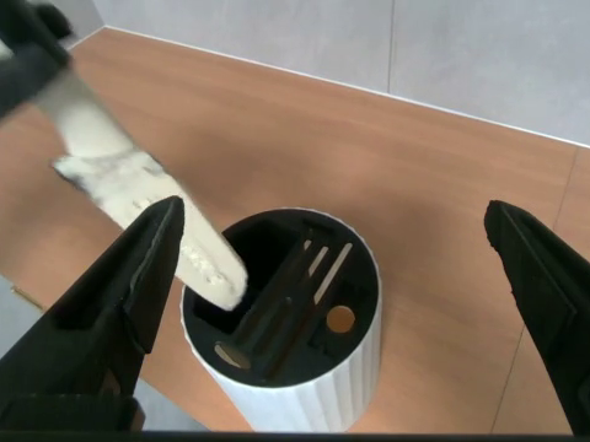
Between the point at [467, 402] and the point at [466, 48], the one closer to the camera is the point at [467, 402].
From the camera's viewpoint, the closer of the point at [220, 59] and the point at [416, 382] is the point at [416, 382].
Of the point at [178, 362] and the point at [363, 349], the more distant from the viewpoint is the point at [178, 362].
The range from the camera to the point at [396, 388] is 44.0 centimetres.
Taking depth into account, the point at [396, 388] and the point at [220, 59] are 77.6 centimetres apart.
